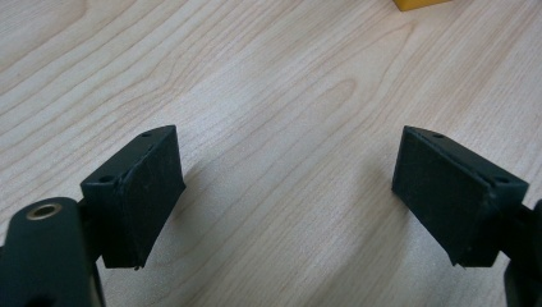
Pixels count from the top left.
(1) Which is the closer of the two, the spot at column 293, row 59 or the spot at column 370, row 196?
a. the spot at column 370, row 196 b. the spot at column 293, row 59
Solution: a
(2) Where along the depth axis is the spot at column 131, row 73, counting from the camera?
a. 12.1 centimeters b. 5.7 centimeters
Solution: a
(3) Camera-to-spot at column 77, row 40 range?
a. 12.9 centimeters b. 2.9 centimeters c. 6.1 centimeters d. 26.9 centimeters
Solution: a
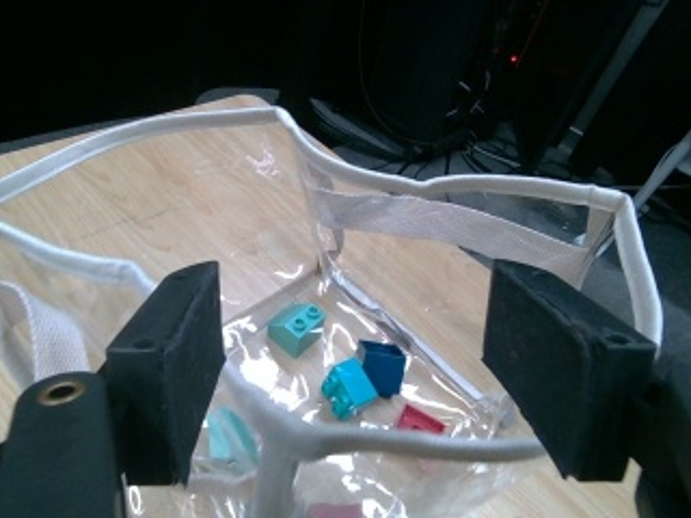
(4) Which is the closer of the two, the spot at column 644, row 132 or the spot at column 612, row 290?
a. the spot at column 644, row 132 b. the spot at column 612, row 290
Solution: b
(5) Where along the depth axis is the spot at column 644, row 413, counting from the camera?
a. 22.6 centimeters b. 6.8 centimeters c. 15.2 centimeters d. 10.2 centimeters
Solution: b
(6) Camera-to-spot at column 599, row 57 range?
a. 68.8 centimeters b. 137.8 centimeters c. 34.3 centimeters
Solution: b
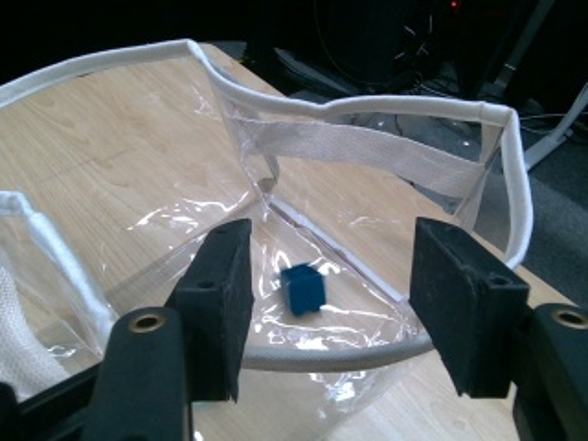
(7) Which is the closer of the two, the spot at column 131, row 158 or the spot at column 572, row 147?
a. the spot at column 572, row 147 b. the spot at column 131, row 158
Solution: b
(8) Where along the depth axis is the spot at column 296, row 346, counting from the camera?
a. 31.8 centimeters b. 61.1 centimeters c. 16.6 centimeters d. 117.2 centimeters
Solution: a
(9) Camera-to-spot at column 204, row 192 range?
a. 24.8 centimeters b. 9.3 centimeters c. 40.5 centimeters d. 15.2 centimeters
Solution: c
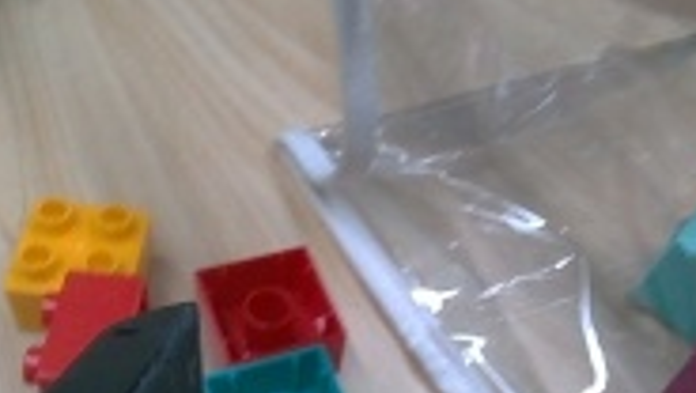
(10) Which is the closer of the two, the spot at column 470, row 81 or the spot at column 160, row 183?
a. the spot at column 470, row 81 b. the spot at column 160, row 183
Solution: b
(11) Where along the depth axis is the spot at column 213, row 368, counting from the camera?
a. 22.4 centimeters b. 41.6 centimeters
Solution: a
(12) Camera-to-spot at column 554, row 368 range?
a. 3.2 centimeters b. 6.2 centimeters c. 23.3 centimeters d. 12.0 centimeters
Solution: c
